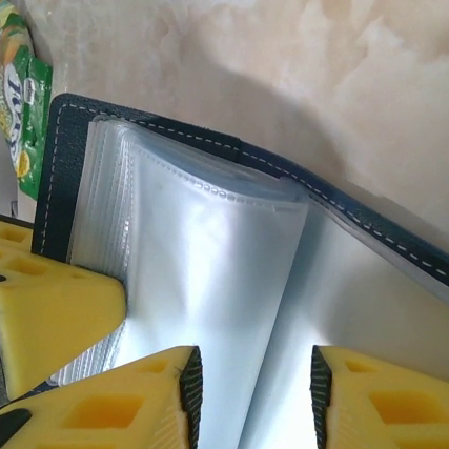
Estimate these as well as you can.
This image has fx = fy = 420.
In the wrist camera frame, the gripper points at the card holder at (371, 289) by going up.
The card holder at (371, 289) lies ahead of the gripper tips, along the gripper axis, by 1.0 centimeters.
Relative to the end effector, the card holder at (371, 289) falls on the right.
